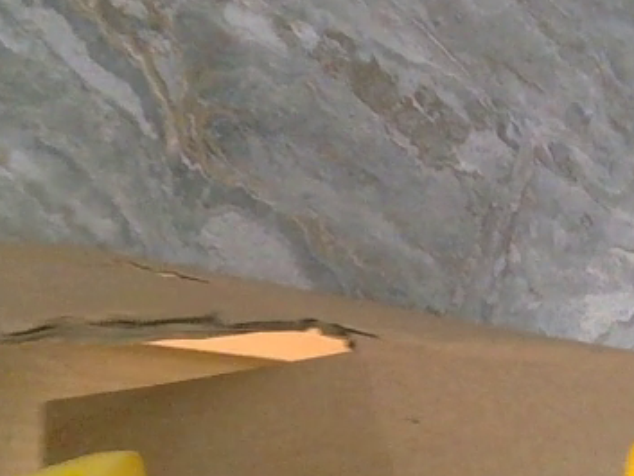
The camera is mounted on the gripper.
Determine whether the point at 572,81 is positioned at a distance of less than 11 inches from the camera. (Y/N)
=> N
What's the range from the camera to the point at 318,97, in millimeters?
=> Approximately 372 millimeters
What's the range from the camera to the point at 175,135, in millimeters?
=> Approximately 325 millimeters
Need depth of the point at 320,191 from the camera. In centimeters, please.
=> Approximately 37.1 centimeters
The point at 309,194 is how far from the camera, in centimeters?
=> Approximately 36.7 centimeters
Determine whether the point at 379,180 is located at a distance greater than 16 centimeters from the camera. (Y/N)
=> Y
